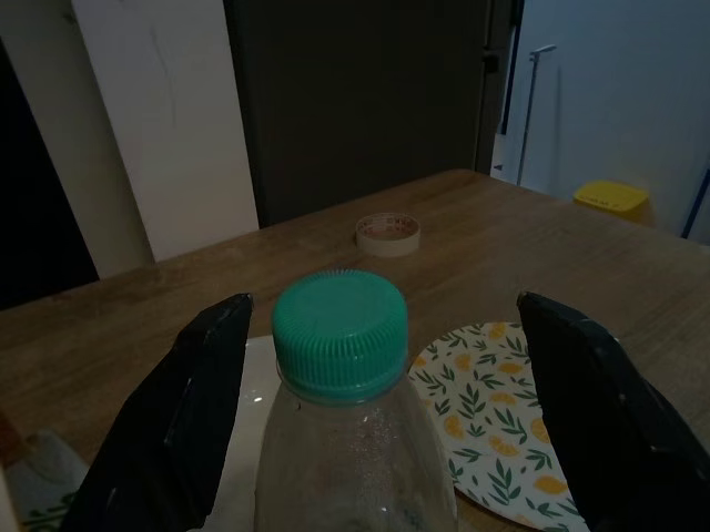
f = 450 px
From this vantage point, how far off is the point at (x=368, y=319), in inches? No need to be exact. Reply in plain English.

The distance between the lens and the point at (x=368, y=319) is 4 inches.

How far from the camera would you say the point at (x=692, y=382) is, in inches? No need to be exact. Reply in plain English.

The camera sees the point at (x=692, y=382) at a depth of 14 inches.

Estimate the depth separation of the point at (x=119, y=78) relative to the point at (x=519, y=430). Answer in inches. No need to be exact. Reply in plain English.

In this image, the point at (x=119, y=78) is behind the point at (x=519, y=430) by roughly 6 inches.

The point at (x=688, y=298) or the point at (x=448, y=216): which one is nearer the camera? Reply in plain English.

Between the point at (x=688, y=298) and the point at (x=448, y=216), the one more in the foreground is the point at (x=688, y=298).

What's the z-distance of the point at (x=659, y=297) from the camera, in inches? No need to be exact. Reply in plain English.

The distance between the lens and the point at (x=659, y=297) is 17 inches.

